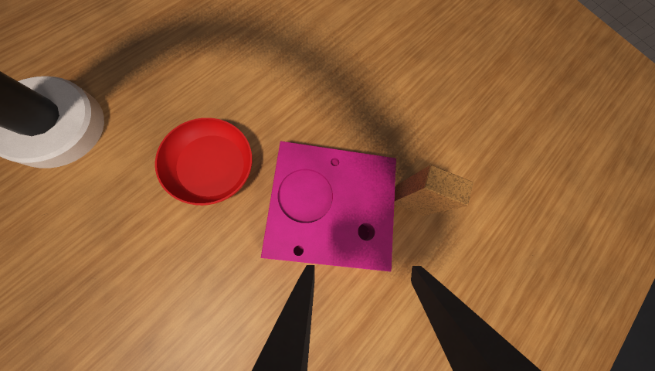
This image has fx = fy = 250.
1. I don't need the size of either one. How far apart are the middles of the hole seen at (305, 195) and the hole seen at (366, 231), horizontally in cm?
7
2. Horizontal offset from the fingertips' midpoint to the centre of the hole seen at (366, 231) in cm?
4
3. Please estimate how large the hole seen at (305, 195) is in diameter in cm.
5
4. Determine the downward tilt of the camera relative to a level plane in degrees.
75
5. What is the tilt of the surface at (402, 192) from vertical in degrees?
0
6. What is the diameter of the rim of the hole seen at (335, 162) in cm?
1
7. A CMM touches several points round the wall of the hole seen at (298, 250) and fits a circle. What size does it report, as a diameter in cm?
1
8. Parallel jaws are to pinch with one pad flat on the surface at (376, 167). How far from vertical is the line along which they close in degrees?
0
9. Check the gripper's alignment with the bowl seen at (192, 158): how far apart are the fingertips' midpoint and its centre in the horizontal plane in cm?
17
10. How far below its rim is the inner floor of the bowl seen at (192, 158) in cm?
2
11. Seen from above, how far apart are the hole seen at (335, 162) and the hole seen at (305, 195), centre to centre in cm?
5
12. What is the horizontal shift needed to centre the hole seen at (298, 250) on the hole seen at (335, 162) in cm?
9
